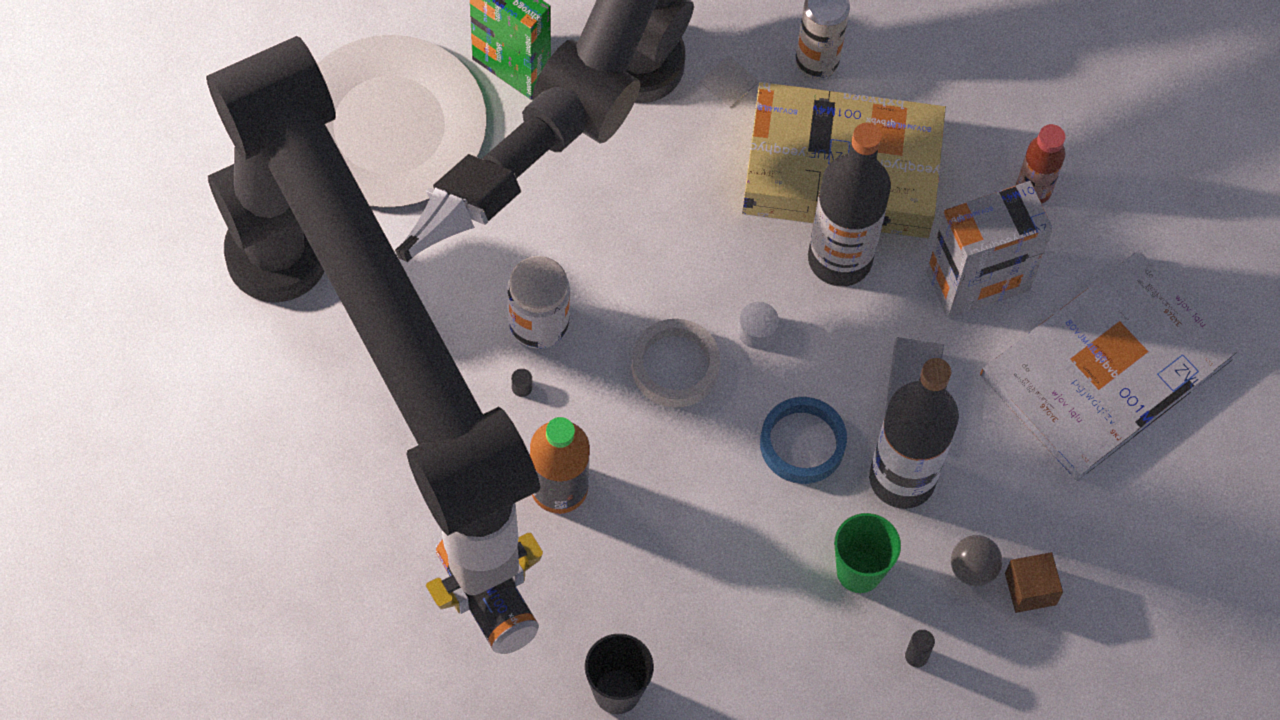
Tell me how far into the scene the bottle seen at (915, 438) sits, measured from the camera.
Answer: Around 303 centimeters.
What is the true 3D distance from the bottle seen at (915, 438) to the box seen at (824, 134)?
Answer: My estimate is 46 centimeters.
Estimate depth: the spot at (362, 322).
Answer: The depth is 272 centimeters.
Looking at this photo, what's the depth of the box seen at (824, 134)?
Answer: About 333 centimeters.
Compute the depth of the spot at (7, 181) in camera coordinates.
Answer: The spot at (7, 181) sits about 334 centimeters away.
What is the distance between the camera and the cylinder seen at (758, 325)?
Answer: 326 centimeters from the camera.
